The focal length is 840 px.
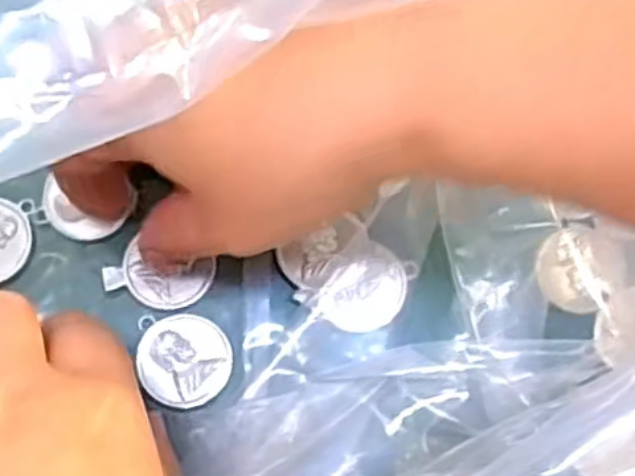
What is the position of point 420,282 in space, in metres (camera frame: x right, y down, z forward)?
(0.033, 0.014, 0.268)

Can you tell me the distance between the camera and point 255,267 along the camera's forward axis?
27.0cm

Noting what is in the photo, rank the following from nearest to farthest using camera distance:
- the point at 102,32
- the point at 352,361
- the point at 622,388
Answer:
the point at 102,32 → the point at 622,388 → the point at 352,361

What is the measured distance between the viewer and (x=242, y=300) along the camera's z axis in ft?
0.88

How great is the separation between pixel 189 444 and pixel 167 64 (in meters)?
0.13

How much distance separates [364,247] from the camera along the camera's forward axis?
270 millimetres

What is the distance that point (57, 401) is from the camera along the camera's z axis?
0.611 ft

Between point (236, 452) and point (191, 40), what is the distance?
137mm

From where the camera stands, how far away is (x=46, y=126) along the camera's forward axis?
145 millimetres

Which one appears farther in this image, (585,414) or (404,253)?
(404,253)

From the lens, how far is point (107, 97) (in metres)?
0.15

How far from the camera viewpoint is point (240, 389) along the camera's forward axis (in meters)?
0.26

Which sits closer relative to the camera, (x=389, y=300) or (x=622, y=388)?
(x=622, y=388)

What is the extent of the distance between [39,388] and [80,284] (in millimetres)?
83

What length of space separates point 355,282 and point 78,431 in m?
0.11

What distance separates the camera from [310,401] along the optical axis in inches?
10.05

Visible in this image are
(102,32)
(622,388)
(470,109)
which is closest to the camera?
(102,32)

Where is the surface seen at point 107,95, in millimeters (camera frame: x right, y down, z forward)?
(-38, -25, 150)

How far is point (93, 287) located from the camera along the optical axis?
26.7cm

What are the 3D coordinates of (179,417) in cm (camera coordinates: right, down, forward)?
(-4.2, 5.5, 25.4)

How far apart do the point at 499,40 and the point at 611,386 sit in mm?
95

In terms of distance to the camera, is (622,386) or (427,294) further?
(427,294)

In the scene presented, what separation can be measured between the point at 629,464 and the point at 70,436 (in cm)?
13.3
